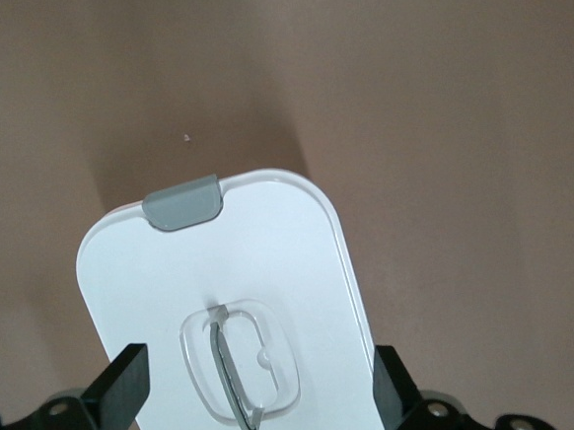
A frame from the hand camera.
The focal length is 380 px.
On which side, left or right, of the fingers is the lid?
left
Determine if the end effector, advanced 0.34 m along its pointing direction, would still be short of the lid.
no
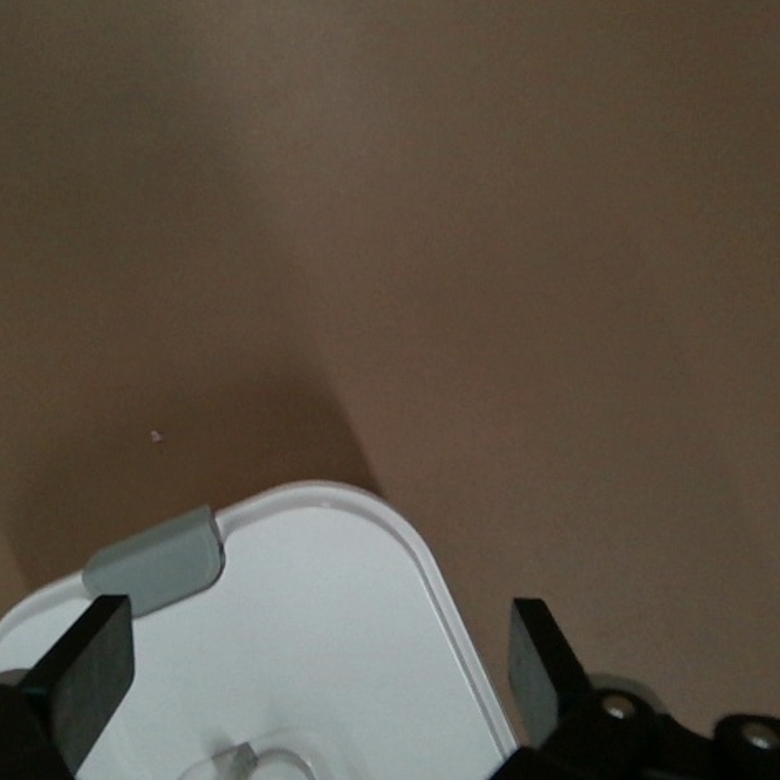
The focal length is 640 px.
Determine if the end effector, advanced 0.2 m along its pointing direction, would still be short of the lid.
no
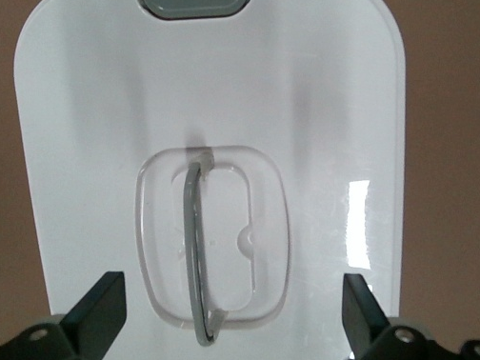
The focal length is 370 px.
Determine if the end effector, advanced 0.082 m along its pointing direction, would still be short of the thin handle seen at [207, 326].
no
